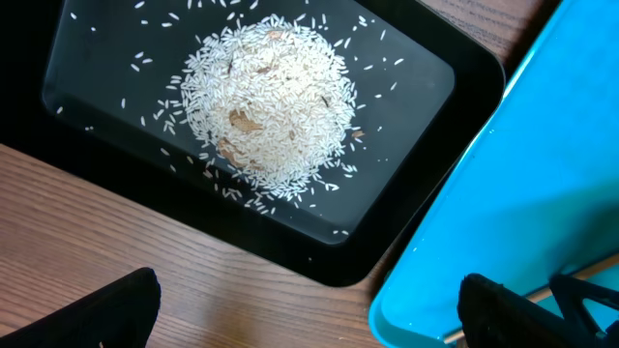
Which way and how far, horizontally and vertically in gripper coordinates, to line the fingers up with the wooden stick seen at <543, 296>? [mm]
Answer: It's 220 mm right and 160 mm down in the gripper's frame.
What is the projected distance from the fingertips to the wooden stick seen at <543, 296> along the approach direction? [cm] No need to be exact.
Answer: Roughly 14 cm.
